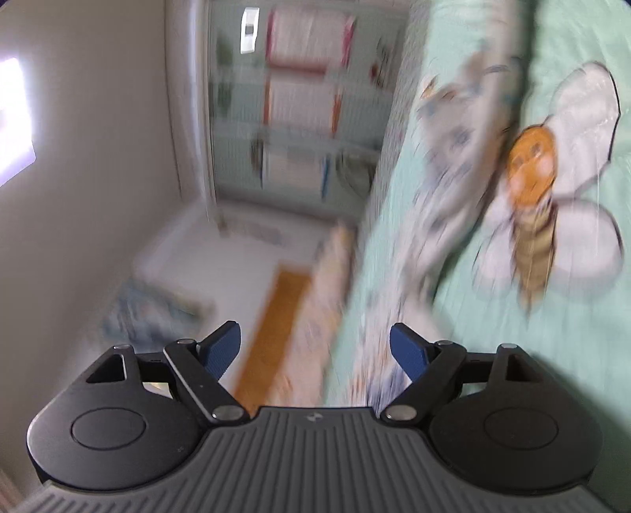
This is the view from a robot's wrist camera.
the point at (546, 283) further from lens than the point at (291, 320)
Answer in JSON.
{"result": false}

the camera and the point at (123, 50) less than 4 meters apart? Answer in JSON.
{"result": true}

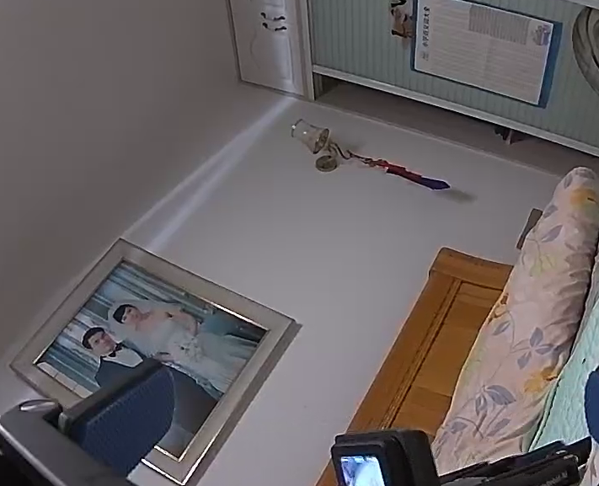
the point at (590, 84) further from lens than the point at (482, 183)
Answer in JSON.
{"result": false}

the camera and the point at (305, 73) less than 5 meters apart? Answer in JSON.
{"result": true}

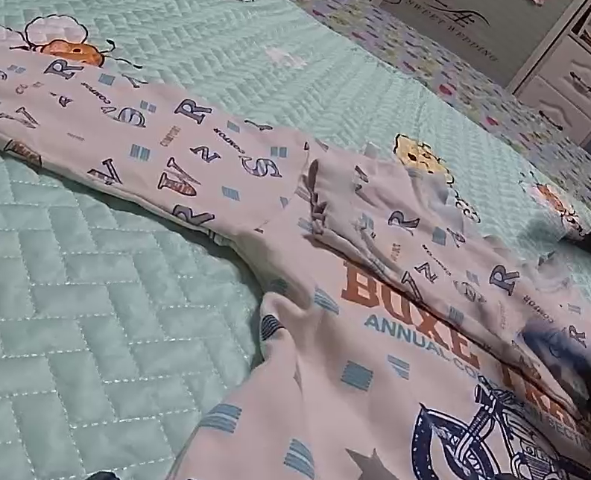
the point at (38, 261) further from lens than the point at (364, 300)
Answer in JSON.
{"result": false}

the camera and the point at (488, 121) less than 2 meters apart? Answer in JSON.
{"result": true}

